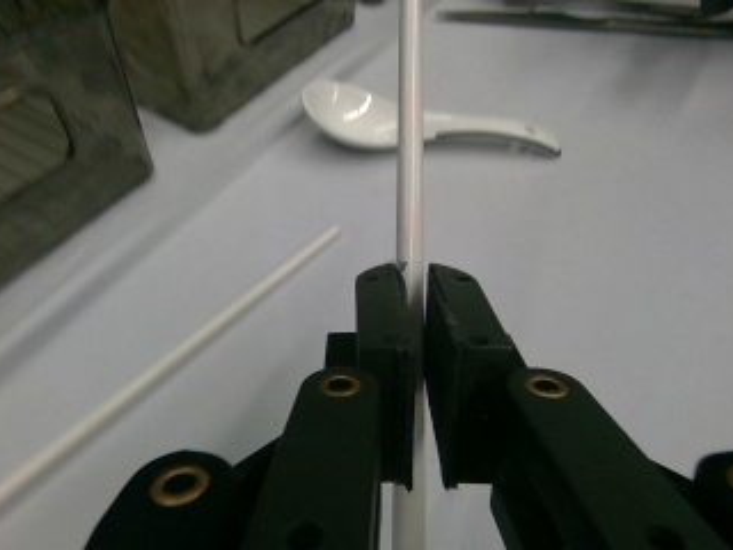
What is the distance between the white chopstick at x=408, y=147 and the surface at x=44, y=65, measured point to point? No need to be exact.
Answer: about 127 millimeters
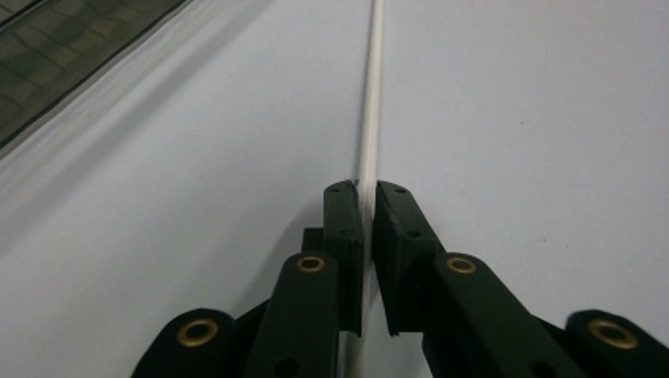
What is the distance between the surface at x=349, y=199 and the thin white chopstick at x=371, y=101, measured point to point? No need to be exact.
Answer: about 58 millimeters
